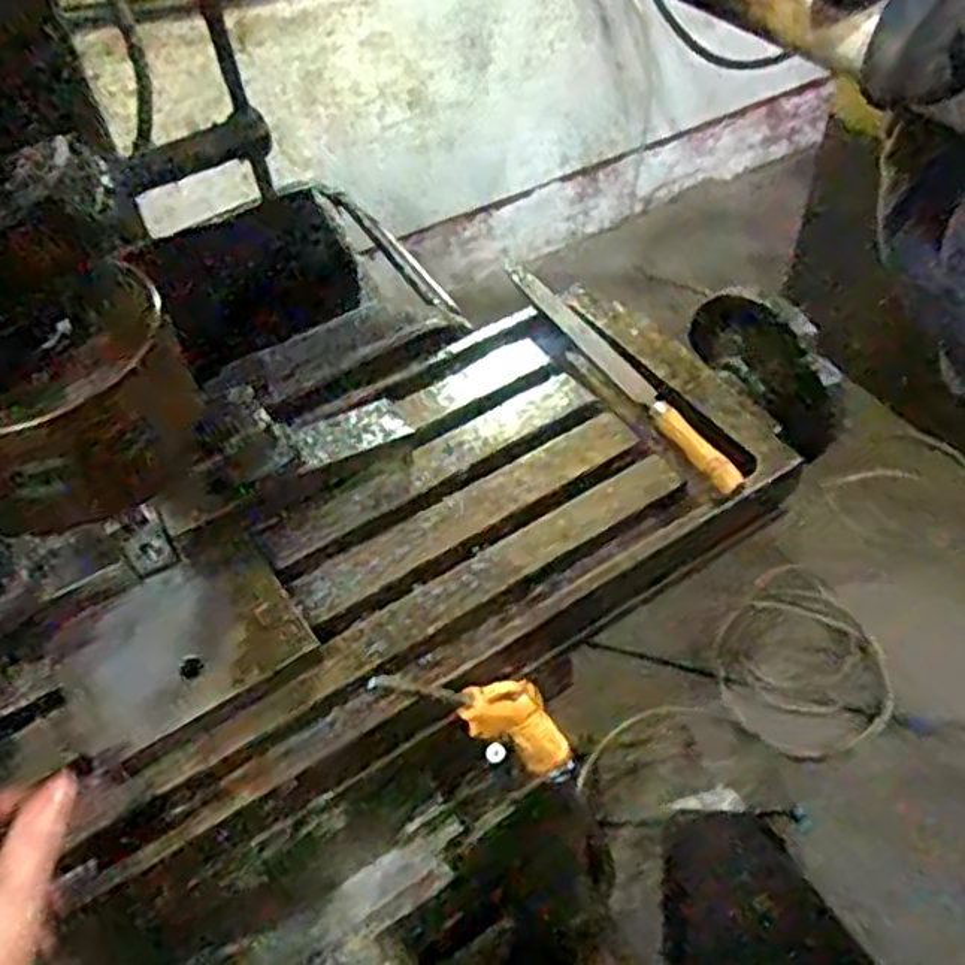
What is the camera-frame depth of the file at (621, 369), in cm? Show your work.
Edges: (511, 264), (740, 492)
Real size across the line of sight ~ 23.5 cm
Apparent size = sqrt((740 - 511)**2 + (492 - 264)**2) = 323 px
Focal length ~ 900 px
Distance = focal length * real size / apparent size = 900 * 23.5 / 323 = 65.5 cm
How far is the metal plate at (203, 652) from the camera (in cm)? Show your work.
Edges: (66, 730), (290, 595)
Real size across the line of sight ~ 14.9 cm
Apparent size = sqrt((290 - 66)**2 + (730 - 595)**2) = 262 px
Distance = focal length * real size / apparent size = 900 * 14.9 / 262 = 51.2 cm
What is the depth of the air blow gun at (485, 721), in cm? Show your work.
Edges: (385, 675), (568, 779)
Real size across the line of sight ~ 12.9 cm
Apparent size = sqrt((568 - 385)**2 + (779 - 675)**2) = 210 px
Distance = focal length * real size / apparent size = 900 * 12.9 / 210 = 55.3 cm
